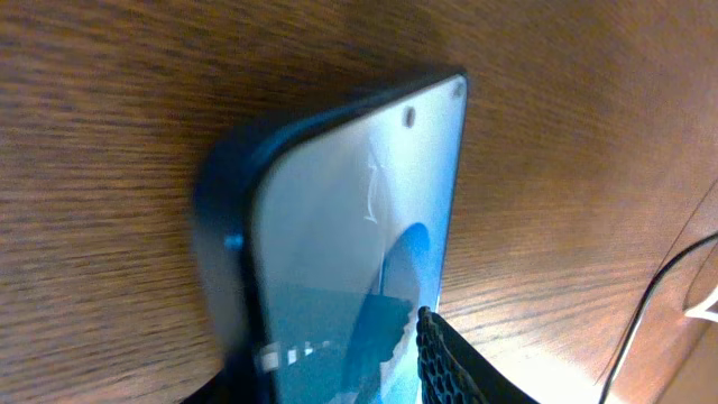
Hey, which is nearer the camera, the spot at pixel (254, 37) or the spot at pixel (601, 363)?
The spot at pixel (254, 37)
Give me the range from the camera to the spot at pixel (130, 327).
Around 7.5 cm
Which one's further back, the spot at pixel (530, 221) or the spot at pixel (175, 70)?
The spot at pixel (530, 221)
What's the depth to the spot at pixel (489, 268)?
Around 14.3 cm
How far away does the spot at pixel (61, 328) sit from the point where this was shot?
Around 6.8 cm
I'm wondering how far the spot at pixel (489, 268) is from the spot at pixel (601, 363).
Around 25.2 cm
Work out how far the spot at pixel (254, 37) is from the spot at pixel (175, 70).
Around 1.5 cm
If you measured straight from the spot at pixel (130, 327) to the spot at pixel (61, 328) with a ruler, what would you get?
Around 1.1 cm
